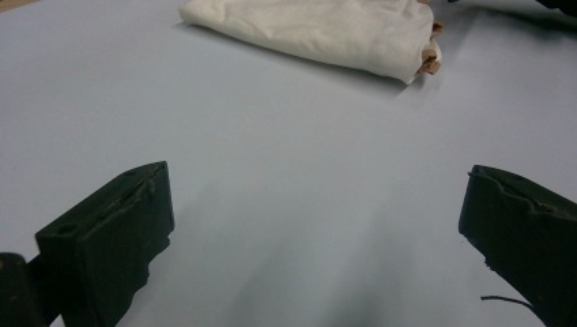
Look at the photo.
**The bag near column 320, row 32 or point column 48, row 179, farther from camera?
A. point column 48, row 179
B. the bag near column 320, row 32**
B

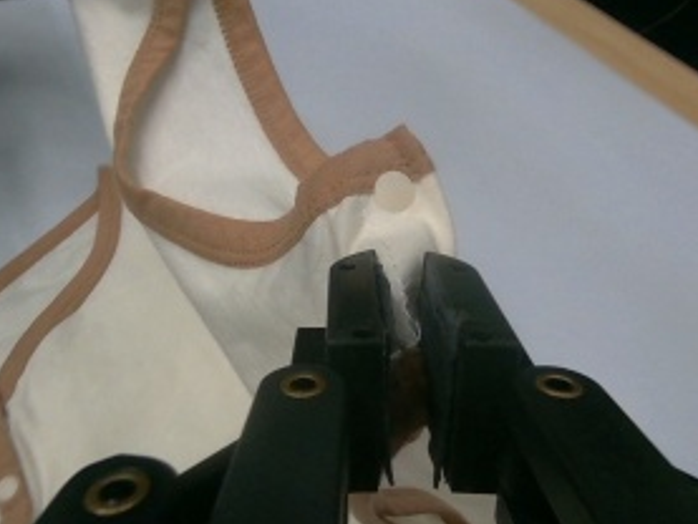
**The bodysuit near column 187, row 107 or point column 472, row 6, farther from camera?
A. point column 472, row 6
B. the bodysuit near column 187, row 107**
A

